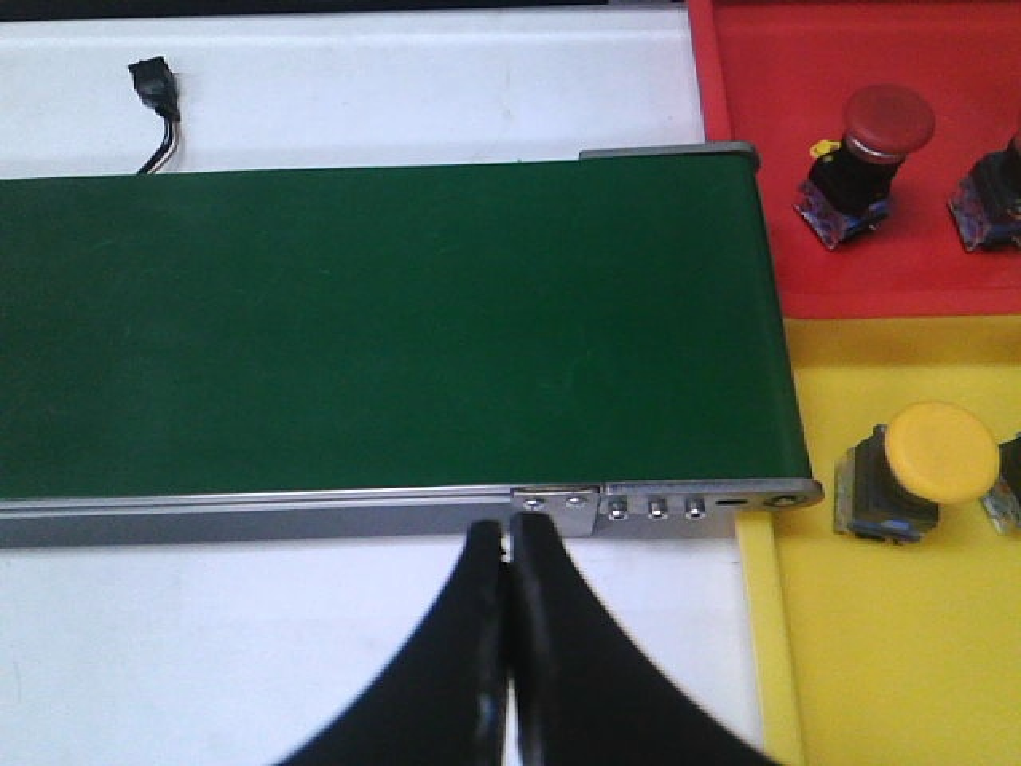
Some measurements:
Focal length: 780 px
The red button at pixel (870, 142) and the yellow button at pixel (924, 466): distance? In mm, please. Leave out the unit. 147
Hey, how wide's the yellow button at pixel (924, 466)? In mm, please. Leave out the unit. 37
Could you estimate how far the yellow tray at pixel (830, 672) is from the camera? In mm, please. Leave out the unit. 319
